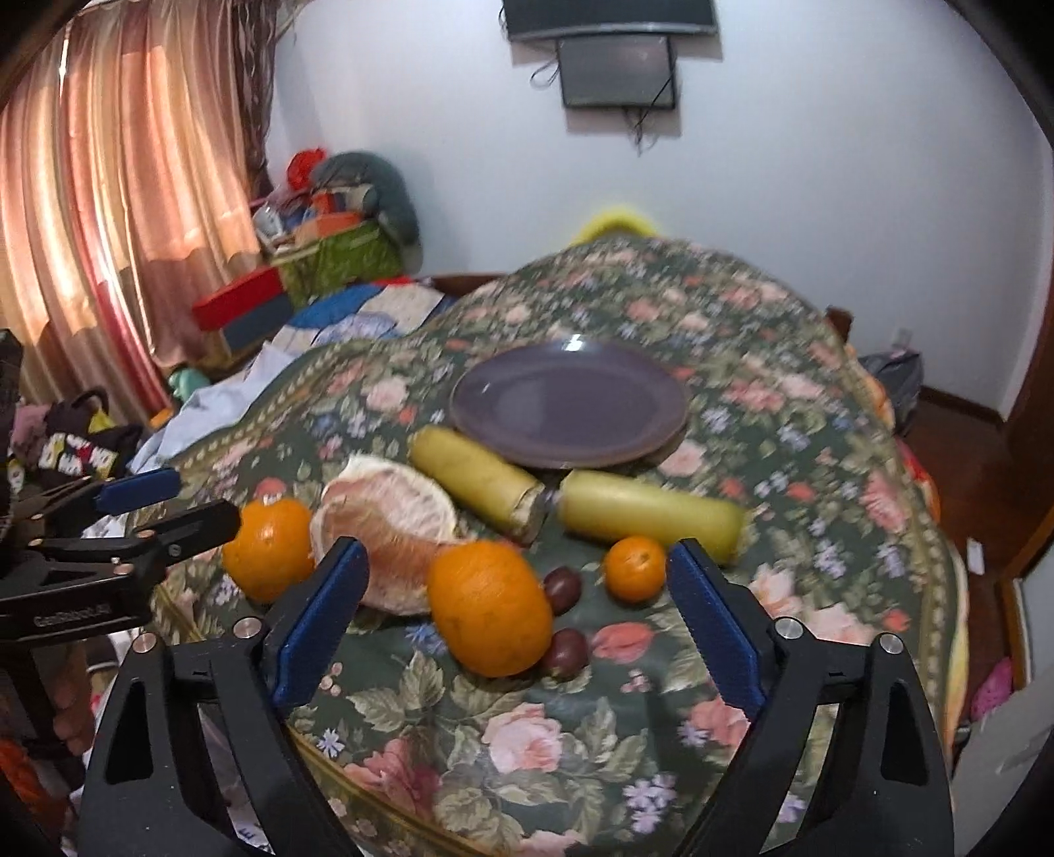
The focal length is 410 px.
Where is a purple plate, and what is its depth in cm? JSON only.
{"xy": [569, 402], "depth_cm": 33.8}
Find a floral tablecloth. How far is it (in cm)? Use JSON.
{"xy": [527, 738], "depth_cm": 13.8}
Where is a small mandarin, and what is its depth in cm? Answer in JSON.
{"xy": [634, 568], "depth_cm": 18.7}
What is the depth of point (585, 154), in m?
1.207
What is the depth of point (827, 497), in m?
0.238
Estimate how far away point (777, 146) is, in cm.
89.6
